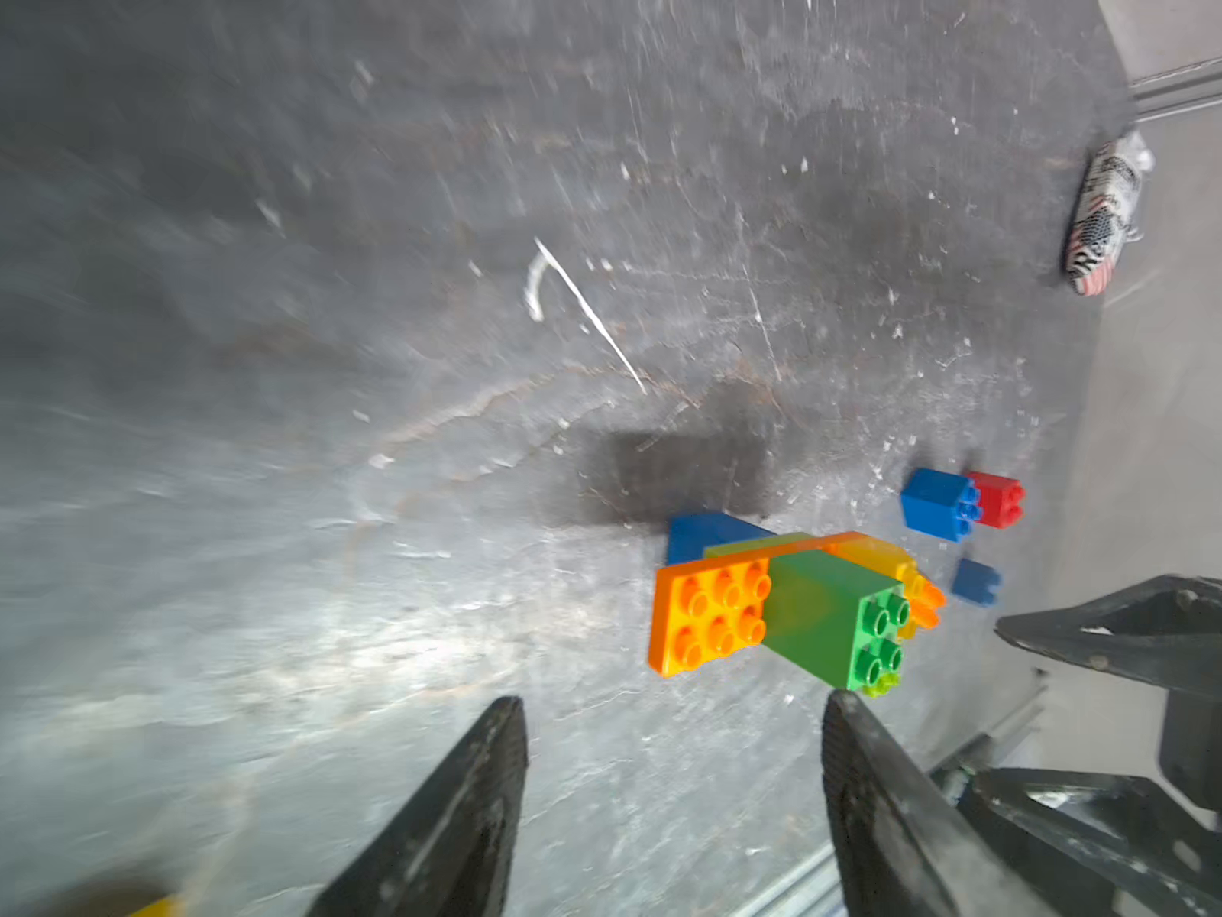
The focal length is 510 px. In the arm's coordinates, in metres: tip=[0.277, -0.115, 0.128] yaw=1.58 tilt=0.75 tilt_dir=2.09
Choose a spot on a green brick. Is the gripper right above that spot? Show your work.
Green brick: at (835, 616)
Spot straight below the gripper: (473, 557)
Gap right in the image ≈ 0.088 m
Gap up in the image ≈ -0.014 m
Image right, in the arm's axes = (cos(yaw), sin(yaw)) = (cos(1.58), sin(1.58)) = (-0.009, 1.000)
Image up, in the arm's axes = (-sin(yaw), cos(yaw)) = (-1.000, -0.009)
Move = gap right × image right + gap up × image up = 0.088 × (-0.009, 1.000) + (-0.014) × (-1.000, -0.009) = (0.013, 0.088) m
Goal = tip + move = (0.277, -0.115) + (0.013, 0.088) = (0.290, -0.027) m
Length of the move = √(0.013² + 0.088²) = 0.089 m
Lined up (within 0.02 m)? 0.089 ≥ 0.02, so no
